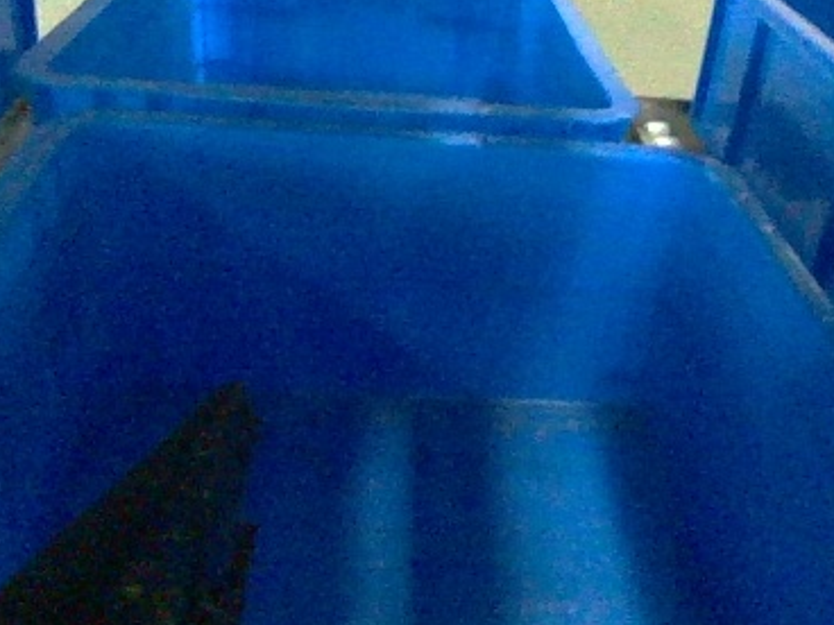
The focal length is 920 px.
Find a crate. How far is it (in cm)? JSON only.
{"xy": [273, 19], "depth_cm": 85.0}
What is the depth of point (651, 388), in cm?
48.4
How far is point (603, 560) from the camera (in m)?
0.428
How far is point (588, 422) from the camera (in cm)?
49.7
